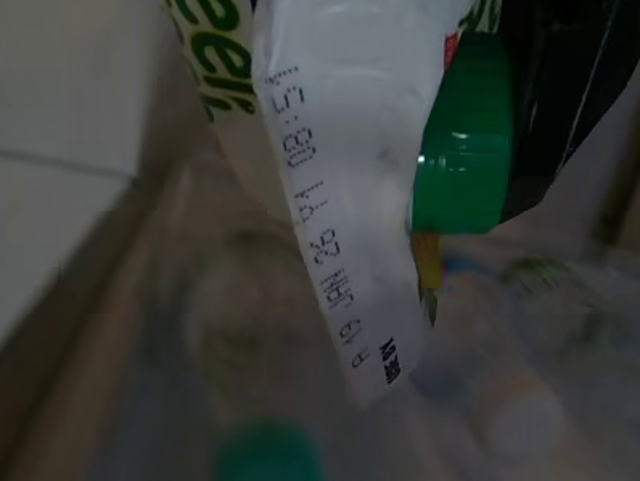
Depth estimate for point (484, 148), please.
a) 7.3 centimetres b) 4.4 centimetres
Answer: a) 7.3 centimetres
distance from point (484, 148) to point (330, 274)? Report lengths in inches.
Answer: 0.9 inches.
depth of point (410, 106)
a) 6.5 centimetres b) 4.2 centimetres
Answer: a) 6.5 centimetres
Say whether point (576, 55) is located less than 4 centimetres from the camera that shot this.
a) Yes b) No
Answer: b) No
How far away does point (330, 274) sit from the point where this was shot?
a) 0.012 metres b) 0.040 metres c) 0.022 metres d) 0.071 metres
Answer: d) 0.071 metres
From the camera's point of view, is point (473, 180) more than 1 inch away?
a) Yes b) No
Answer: a) Yes
